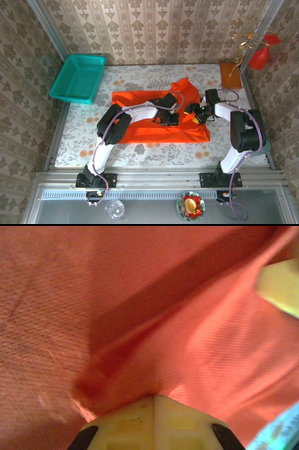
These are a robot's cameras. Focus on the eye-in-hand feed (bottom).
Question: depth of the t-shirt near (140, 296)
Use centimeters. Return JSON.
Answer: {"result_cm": 7.8}

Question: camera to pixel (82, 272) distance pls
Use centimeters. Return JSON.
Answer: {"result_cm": 6.4}

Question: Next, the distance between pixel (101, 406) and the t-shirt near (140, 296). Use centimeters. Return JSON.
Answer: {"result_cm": 5.2}

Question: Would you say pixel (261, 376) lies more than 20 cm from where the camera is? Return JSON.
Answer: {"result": false}

